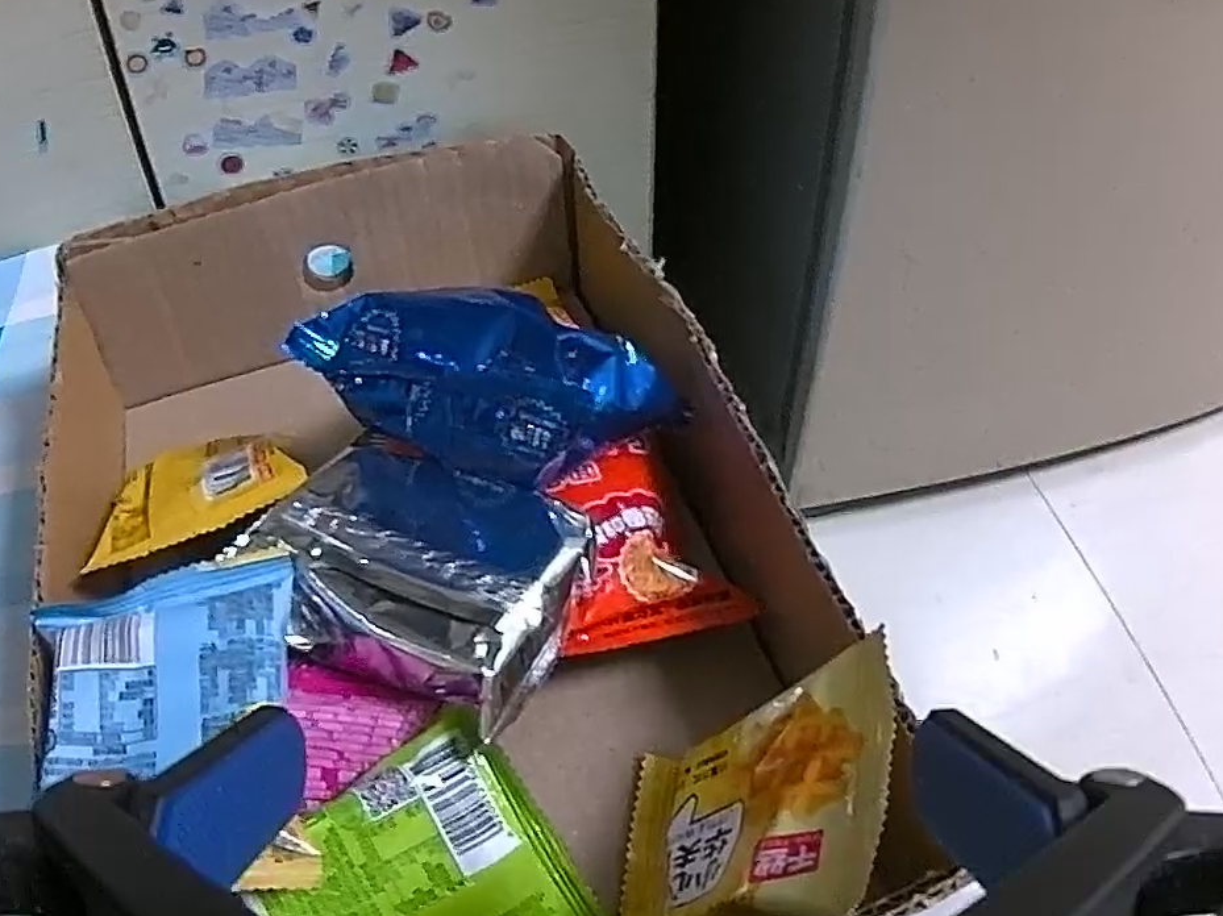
closer to camera: the cardboard box seen at (x=177, y=305) or the blue packet seen at (x=477, y=378)?
blue packet

Can the hand, opened 8 centimeters, get around the blue packet seen at (x=477, y=378)?
Yes

